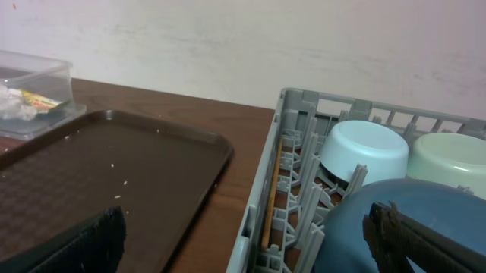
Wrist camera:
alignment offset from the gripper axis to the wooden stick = 0.026 meters right, 0.137 meters down
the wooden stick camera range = 0.261 meters
